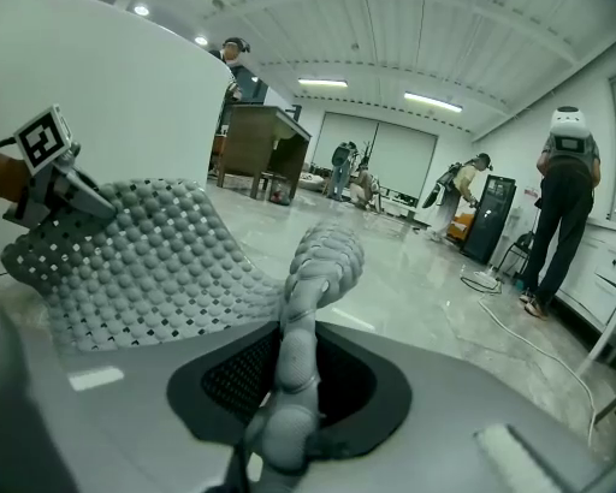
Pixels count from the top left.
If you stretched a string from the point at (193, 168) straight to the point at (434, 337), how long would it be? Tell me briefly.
It's about 0.775m.
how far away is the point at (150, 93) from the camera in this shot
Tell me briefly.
0.235m or so.
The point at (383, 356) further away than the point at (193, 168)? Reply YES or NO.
NO.
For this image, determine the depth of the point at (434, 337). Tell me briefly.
Around 0.357m.
